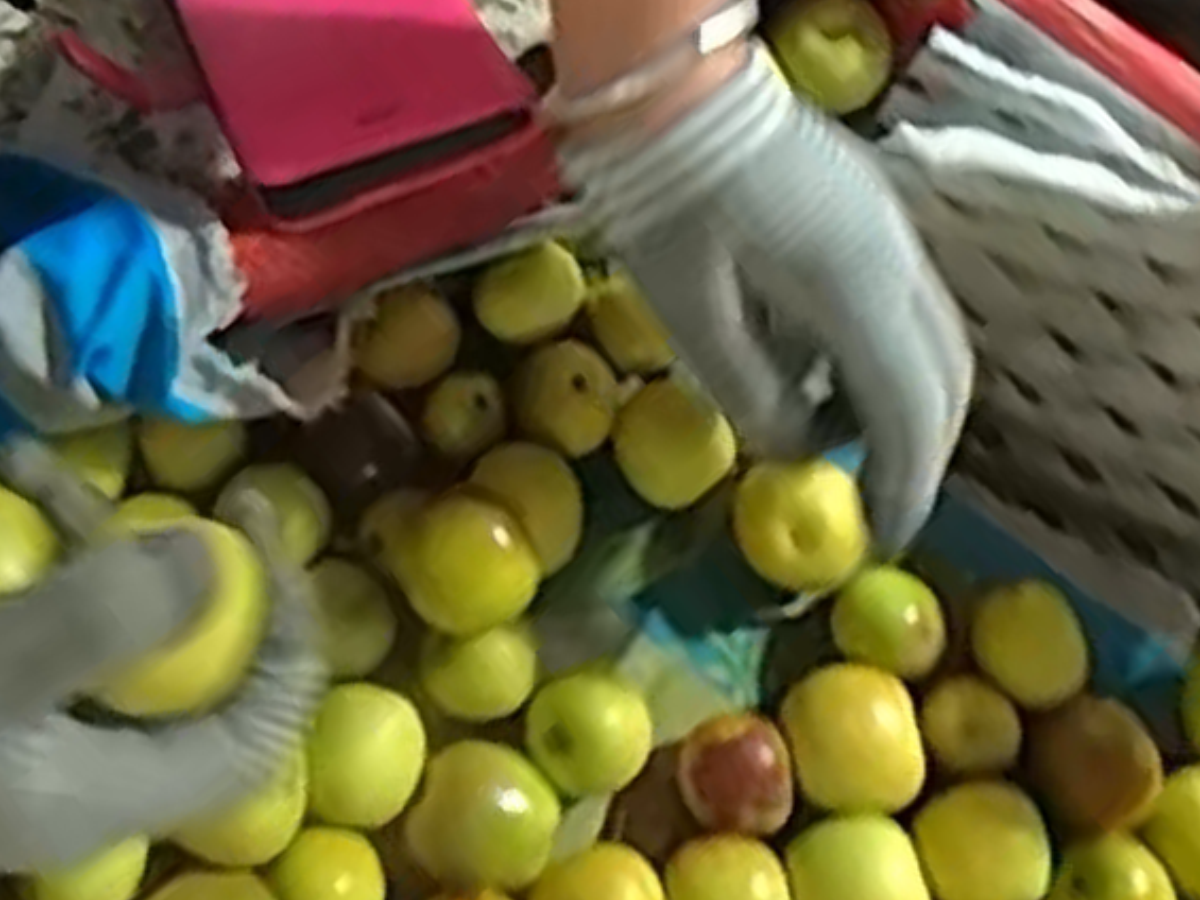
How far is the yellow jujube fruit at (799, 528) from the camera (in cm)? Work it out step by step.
Endpoints: (808, 461), (809, 597)
True size: about 4.0 cm
Size in pixels = sqrt((809 - 808)^2 + (597 - 461)^2) = 136 px
Focal length: about 1620 px
Depth = focal length * true size / size in pixels = 1620 * 4.0 / 136 = 47.6 cm
